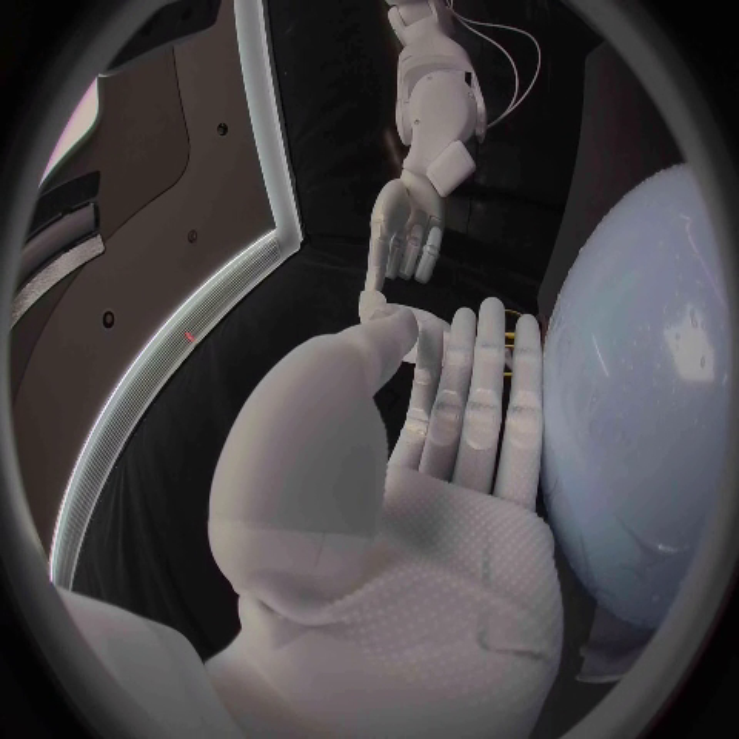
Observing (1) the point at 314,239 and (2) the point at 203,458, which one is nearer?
(2) the point at 203,458

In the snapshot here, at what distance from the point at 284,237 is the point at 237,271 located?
421 mm

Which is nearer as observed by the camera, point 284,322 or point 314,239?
point 284,322

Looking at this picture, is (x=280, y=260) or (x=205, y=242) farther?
(x=280, y=260)

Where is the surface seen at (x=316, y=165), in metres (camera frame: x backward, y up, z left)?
(-1.091, 1.084, 0.365)

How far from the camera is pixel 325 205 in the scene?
1258 millimetres

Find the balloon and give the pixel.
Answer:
[641,433]

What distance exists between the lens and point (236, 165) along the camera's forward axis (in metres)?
0.84

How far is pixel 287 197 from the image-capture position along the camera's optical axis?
123.8cm

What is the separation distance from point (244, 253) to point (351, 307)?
0.83m

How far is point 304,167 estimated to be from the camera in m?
1.13

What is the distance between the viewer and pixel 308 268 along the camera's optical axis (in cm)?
130.2

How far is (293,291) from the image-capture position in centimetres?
117.9

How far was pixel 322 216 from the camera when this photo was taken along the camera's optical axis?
52.26 inches

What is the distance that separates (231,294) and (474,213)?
1472 mm

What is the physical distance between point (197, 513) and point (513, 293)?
1579 mm

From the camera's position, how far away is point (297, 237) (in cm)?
146.4

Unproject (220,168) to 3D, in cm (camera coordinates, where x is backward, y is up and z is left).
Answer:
(-77.6, 91.4, 85.0)
